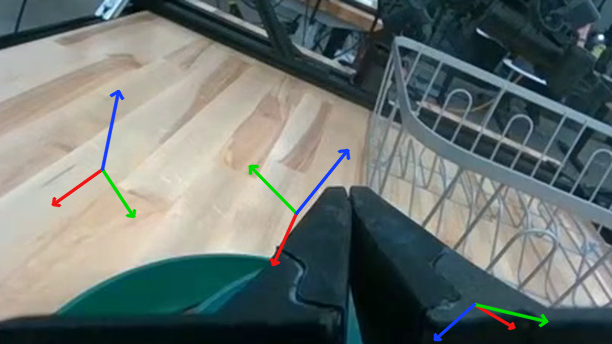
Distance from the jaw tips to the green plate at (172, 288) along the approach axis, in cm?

11.4

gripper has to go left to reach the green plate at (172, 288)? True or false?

true

